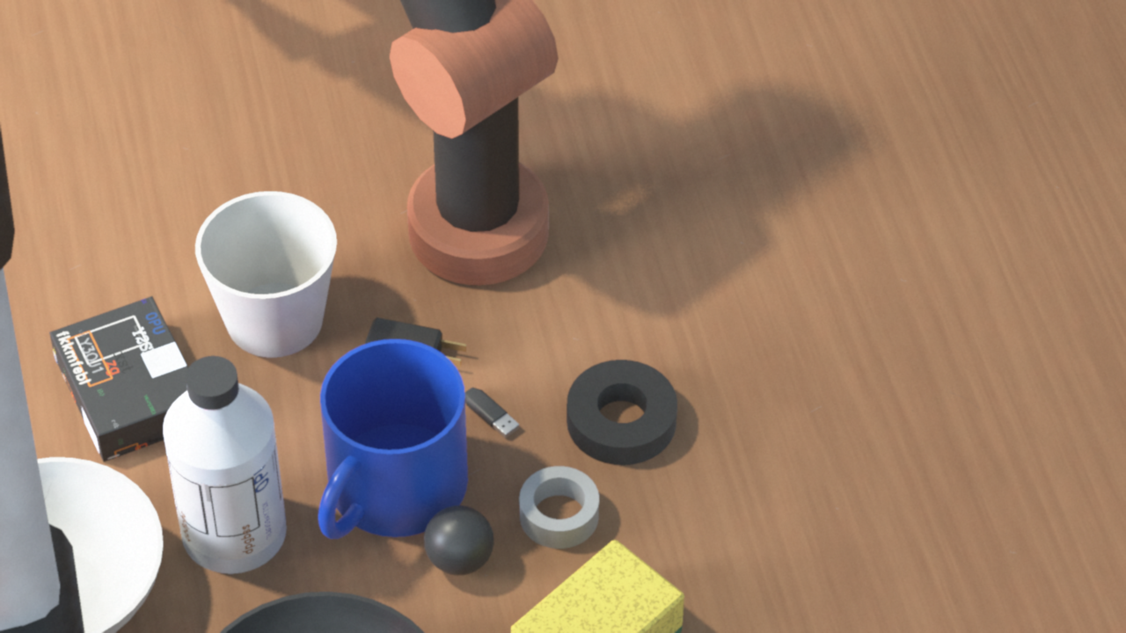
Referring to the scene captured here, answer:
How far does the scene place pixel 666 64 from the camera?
2.026 m

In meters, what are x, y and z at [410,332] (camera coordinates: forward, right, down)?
(1.847, -0.099, 0.011)

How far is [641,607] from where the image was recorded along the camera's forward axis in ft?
5.537

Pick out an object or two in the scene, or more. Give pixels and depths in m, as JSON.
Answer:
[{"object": "cup", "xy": [268, 263], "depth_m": 1.880}]

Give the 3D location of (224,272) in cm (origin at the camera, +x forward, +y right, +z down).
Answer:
(185.9, -22.1, -2.8)

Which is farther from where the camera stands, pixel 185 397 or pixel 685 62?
pixel 685 62

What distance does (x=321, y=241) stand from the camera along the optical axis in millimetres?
1844

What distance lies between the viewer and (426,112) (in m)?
1.794

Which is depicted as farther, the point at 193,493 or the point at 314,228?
the point at 314,228

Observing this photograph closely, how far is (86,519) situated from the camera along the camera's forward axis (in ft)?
5.769

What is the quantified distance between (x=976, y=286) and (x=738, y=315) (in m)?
0.162

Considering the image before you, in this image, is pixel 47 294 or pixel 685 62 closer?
pixel 47 294

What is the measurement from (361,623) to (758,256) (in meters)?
0.402

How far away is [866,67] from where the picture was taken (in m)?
2.026

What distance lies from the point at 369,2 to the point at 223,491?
1.671 feet

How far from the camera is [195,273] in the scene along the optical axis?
6.238 feet

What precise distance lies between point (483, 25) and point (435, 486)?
286mm

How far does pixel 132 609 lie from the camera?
66.06 inches
